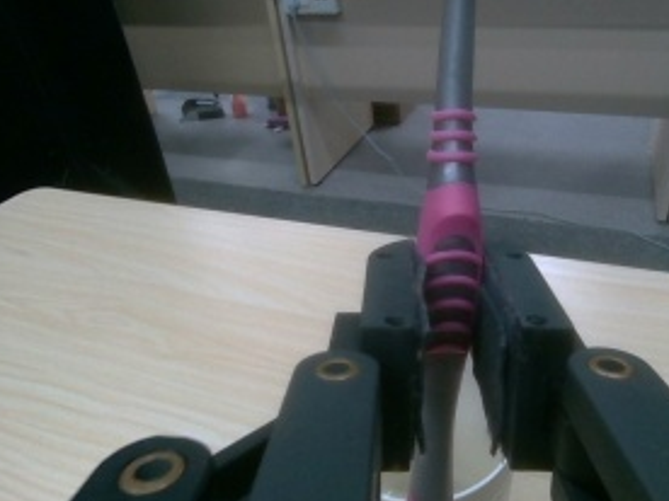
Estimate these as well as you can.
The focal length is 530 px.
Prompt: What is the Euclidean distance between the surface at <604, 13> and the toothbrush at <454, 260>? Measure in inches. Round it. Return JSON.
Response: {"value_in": 57}

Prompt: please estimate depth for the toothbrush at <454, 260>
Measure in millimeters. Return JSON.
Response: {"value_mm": 93}

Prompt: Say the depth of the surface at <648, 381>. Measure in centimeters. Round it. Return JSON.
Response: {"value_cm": 6}

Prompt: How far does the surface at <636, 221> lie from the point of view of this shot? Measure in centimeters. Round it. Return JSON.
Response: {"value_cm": 152}

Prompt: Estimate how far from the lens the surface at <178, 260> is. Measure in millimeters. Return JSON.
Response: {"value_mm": 492}

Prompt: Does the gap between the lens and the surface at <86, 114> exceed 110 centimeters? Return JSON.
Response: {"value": true}

